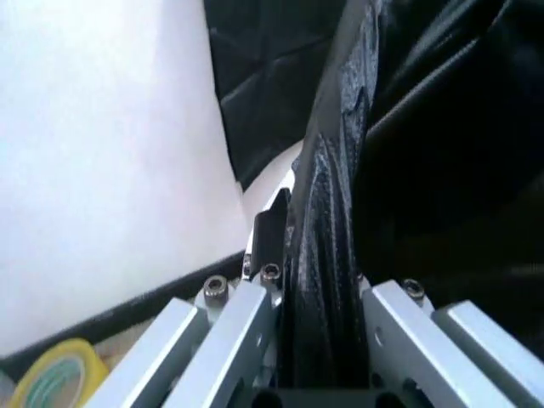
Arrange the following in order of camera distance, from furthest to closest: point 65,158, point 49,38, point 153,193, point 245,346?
point 153,193, point 65,158, point 49,38, point 245,346

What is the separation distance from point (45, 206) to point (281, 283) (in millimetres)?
457

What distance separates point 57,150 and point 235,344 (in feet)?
1.40

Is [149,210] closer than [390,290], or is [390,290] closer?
[390,290]

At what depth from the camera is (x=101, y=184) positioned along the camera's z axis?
417mm

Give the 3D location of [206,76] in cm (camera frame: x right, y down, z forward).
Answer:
(-9.2, -14.0, 39.7)

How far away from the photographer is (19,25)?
0.31 meters

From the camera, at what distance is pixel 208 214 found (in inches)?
20.00

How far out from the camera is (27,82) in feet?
1.09

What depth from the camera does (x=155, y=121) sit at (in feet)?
1.32

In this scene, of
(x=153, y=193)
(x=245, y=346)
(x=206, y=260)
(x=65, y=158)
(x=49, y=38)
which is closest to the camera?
(x=245, y=346)

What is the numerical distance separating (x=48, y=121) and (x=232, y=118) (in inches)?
9.48

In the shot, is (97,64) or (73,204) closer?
(97,64)

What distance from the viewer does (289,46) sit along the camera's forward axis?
0.38 m

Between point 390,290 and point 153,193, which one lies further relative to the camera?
point 153,193

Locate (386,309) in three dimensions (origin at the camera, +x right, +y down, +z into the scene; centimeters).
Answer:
(3.2, 2.2, 7.6)

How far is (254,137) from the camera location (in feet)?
1.32

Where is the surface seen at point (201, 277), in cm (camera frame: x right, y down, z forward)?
(-14.2, 11.0, 56.2)

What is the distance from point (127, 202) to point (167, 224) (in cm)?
7.2

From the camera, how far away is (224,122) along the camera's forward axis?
37.1cm

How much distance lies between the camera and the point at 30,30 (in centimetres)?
31.1

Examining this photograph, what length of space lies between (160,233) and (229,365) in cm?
46.7

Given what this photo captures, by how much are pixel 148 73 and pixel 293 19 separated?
0.20m
